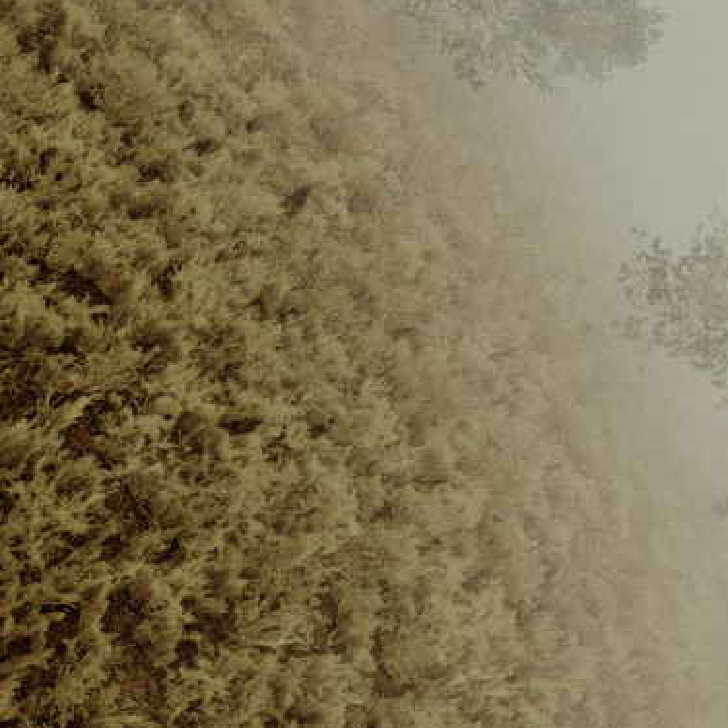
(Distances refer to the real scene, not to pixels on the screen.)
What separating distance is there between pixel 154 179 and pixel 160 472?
9.58 feet

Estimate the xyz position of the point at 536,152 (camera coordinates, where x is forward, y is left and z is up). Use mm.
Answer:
(20443, -5956, 7285)

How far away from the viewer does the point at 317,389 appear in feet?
18.1

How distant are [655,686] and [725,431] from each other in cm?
1628

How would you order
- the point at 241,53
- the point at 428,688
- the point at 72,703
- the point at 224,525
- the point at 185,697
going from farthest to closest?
the point at 241,53, the point at 428,688, the point at 224,525, the point at 185,697, the point at 72,703

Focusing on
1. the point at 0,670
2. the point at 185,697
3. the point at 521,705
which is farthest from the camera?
the point at 521,705

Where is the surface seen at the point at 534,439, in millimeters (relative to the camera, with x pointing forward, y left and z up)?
(8734, -2439, -1038)

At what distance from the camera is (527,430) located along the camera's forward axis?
861 cm

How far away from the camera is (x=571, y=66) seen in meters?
17.9

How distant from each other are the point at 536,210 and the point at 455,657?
38.9ft

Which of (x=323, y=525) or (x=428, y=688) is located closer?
(x=323, y=525)

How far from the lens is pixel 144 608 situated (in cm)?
385

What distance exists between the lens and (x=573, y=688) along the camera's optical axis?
592 centimetres

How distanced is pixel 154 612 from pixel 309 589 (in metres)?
1.31

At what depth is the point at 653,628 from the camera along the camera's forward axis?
26.0 ft

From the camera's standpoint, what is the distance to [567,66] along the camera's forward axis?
707 inches

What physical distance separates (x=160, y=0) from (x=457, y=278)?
5.27 meters

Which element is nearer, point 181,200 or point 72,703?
point 72,703

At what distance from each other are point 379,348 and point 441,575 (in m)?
2.23

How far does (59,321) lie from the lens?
390 cm

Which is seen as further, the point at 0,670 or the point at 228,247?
the point at 228,247

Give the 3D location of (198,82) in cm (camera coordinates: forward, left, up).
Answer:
(615, 164, 284)

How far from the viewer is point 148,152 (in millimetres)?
5239
